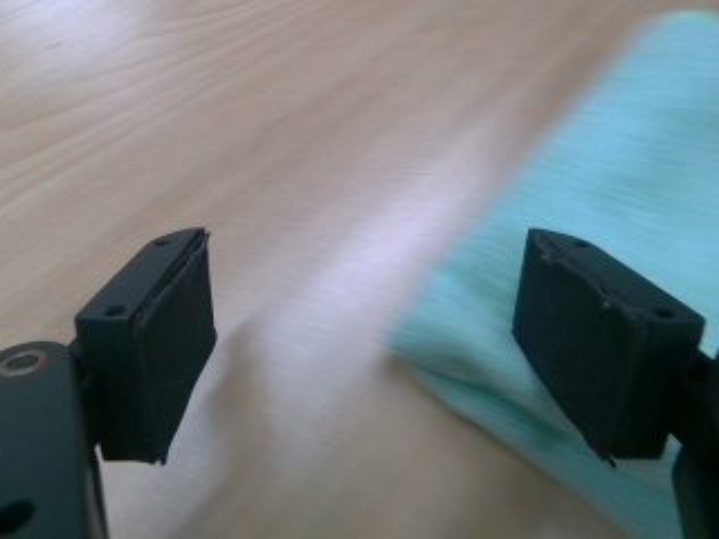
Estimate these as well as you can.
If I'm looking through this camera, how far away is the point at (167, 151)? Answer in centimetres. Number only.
15
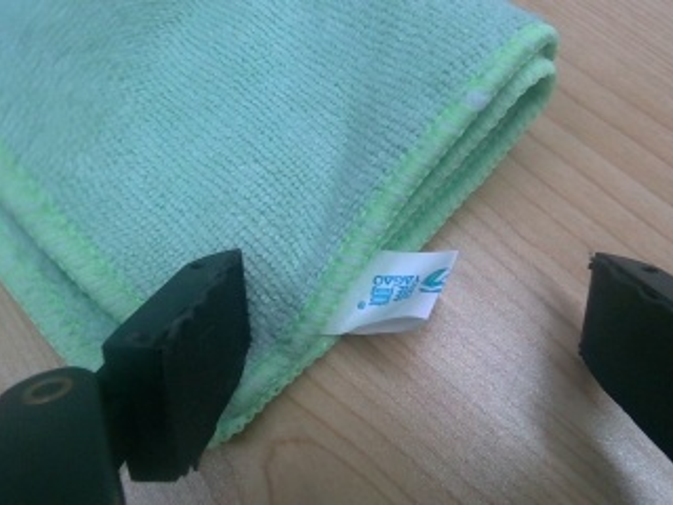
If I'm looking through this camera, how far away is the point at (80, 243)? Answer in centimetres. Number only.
10
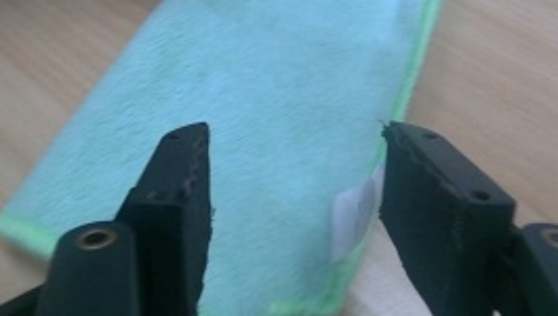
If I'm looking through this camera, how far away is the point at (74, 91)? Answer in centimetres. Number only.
20
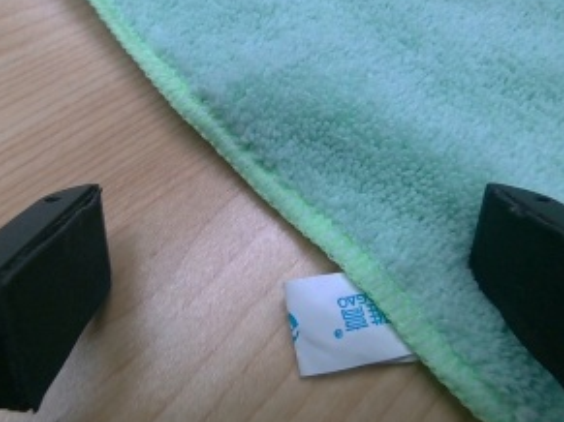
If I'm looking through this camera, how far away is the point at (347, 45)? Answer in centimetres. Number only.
12
